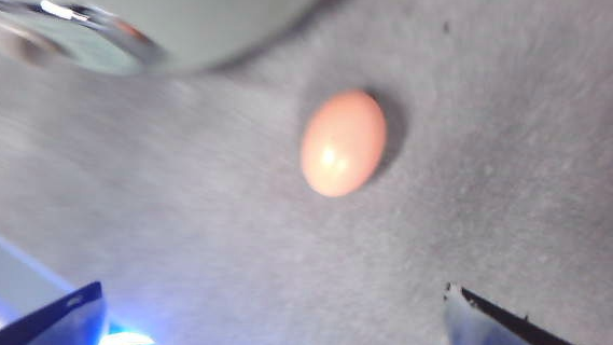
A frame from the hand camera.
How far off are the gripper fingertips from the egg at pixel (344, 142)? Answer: approx. 0.139m
